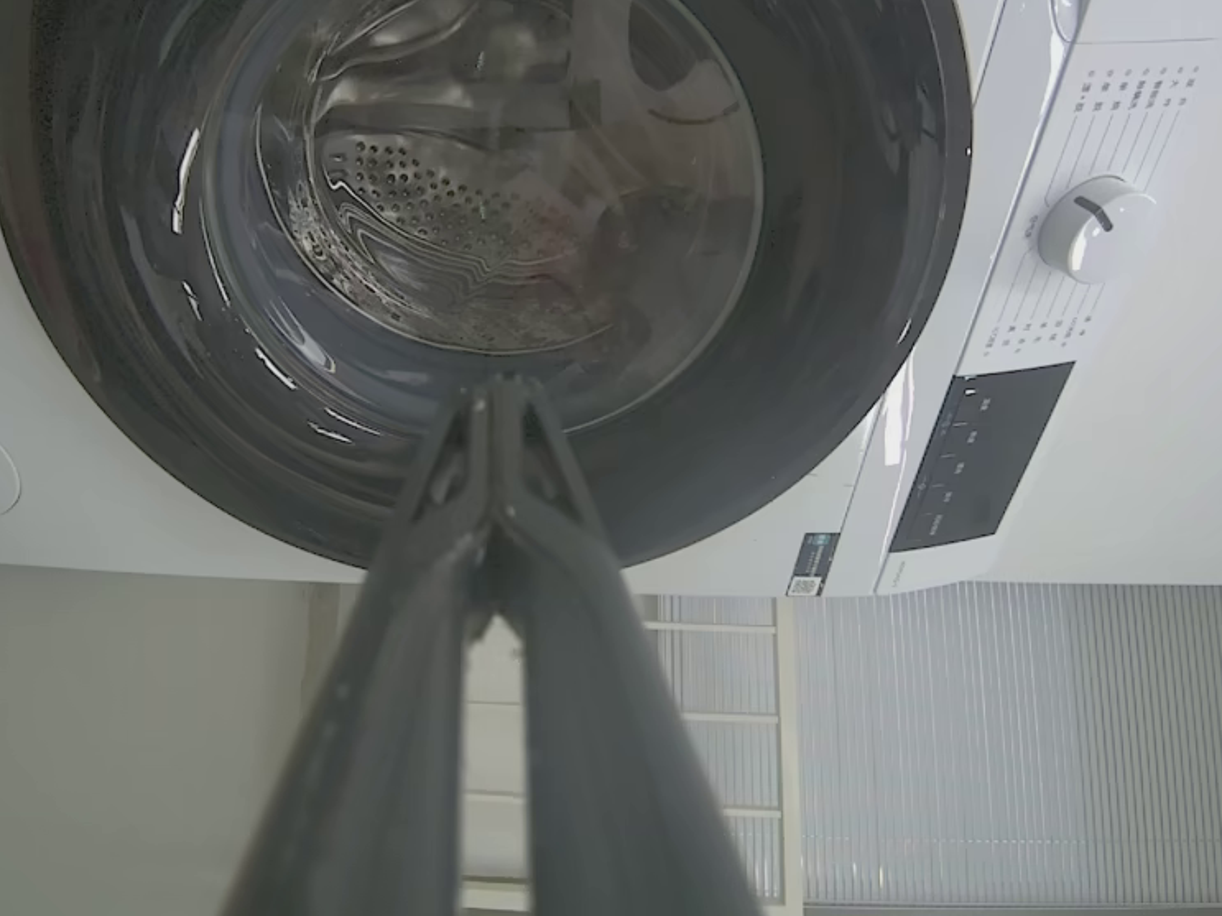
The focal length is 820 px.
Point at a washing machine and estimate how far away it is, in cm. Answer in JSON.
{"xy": [260, 106], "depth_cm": 47.1}
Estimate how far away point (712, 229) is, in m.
0.47
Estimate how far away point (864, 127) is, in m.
0.38
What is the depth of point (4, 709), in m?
0.78
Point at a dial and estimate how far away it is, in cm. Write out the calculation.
Pixel: (1101, 221)
Endpoints: (1070, 275), (1127, 183)
Size in the image = √((1127 - 1070)² + (275 - 183)²) = 108 px
Actual size ≈ 5.6 cm
Distance = focal length × actual size / size in the image = 820 × 5.6 / 108 = 42.5 cm
